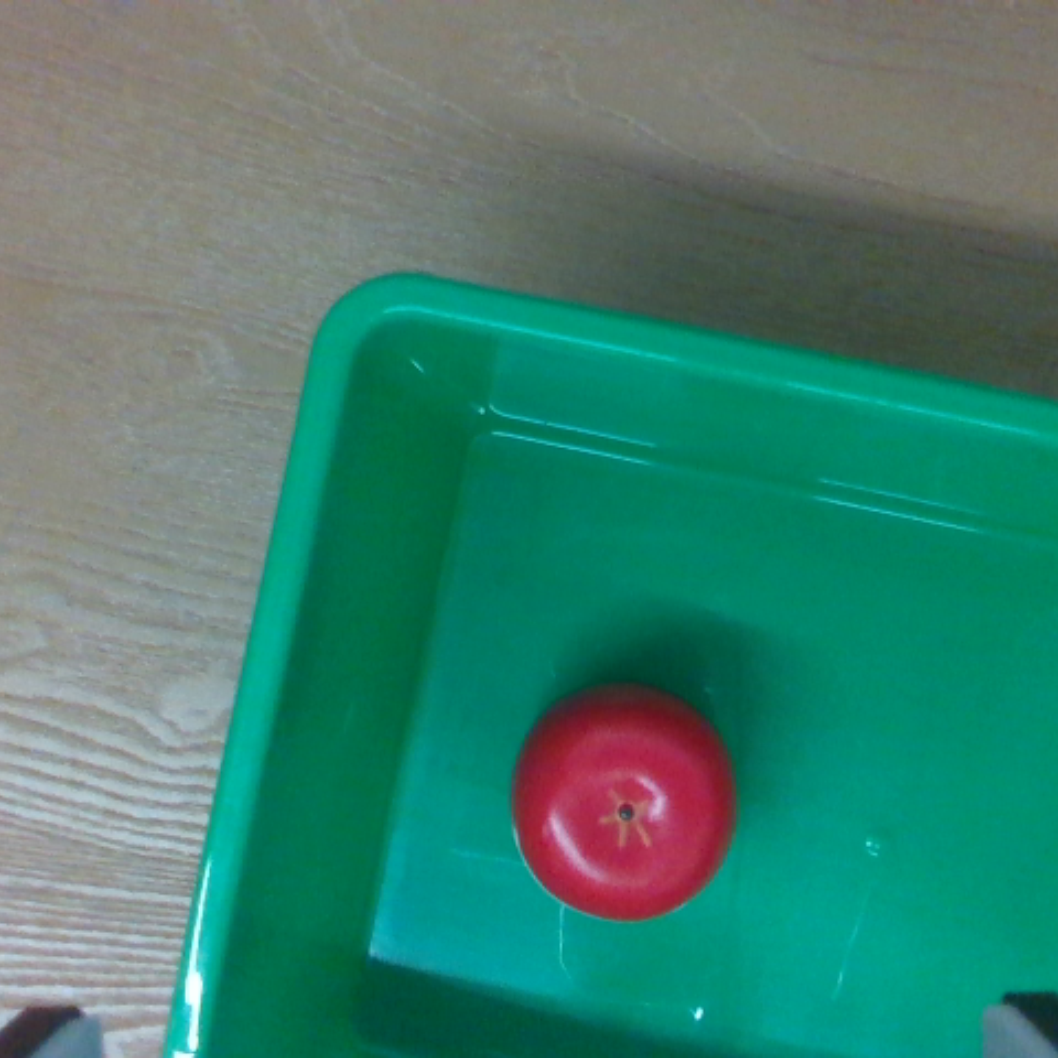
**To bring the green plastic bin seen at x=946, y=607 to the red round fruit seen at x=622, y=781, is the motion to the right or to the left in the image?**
left

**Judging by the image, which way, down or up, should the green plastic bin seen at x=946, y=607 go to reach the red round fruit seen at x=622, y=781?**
down

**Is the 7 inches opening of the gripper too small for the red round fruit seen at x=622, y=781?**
no

